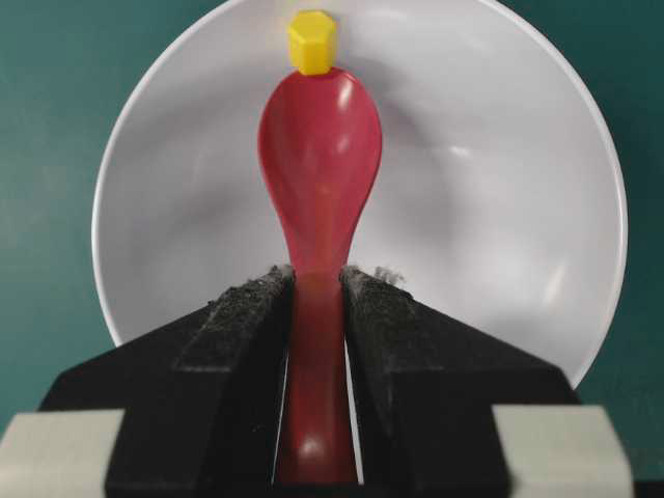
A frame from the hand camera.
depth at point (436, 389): 0.084 m.
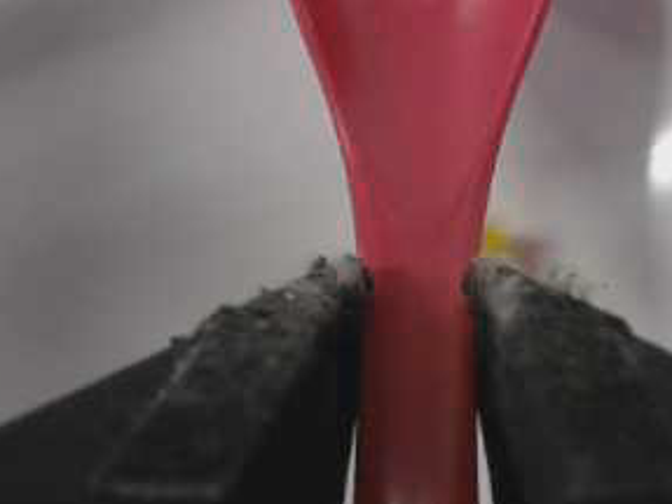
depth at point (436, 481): 0.155 m.
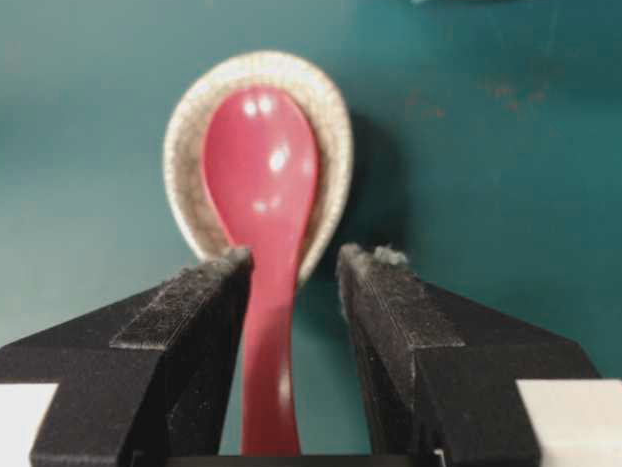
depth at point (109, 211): 0.242 m.
